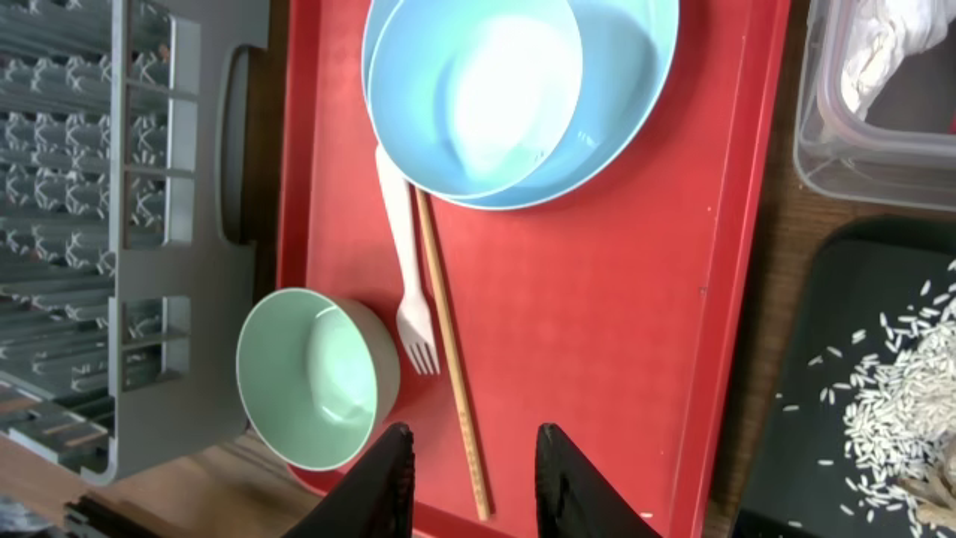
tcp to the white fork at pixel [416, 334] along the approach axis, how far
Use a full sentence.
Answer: Ignoring sideways offset, the white fork at pixel [416, 334] is ahead of the fingertips along the gripper's axis by 197 mm.
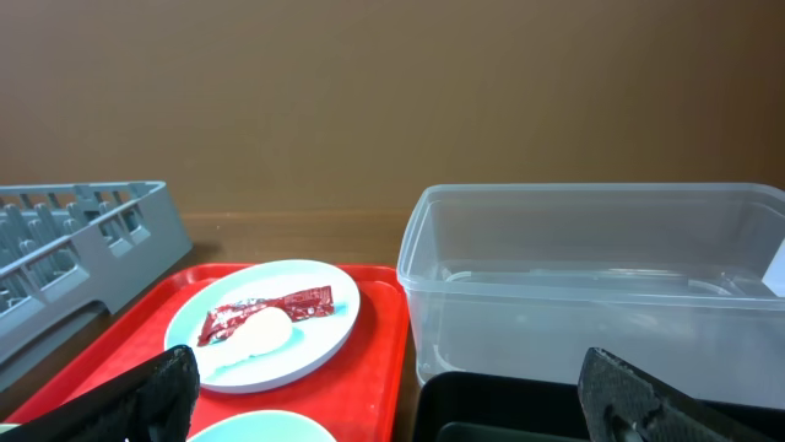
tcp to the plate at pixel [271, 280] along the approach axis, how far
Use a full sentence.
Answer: Ignoring sideways offset, the plate at pixel [271, 280] is ahead of the fingertips along the gripper's axis by 309 mm.
